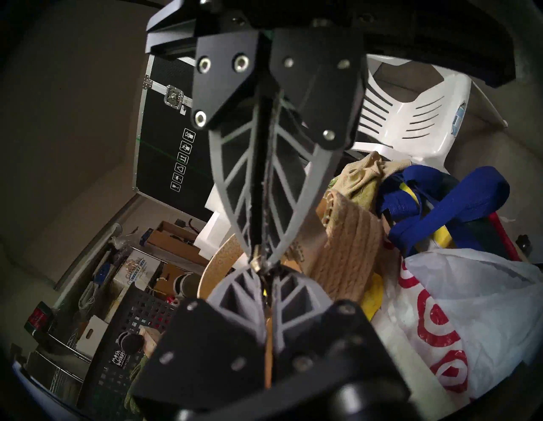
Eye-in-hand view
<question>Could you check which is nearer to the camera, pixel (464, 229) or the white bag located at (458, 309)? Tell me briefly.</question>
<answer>The white bag located at (458, 309) is closest.</answer>
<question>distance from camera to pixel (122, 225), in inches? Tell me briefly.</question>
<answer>Roughly 99.7 in.</answer>
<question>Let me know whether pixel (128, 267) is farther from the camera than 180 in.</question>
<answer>No.</answer>
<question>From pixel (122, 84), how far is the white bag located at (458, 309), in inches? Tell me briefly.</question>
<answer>Somewhere around 141.5 in.</answer>
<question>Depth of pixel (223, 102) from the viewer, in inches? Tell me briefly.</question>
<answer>I'd estimate 2.8 in.</answer>
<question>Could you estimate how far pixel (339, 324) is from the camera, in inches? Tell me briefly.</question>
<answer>I'd estimate 2.6 in.</answer>
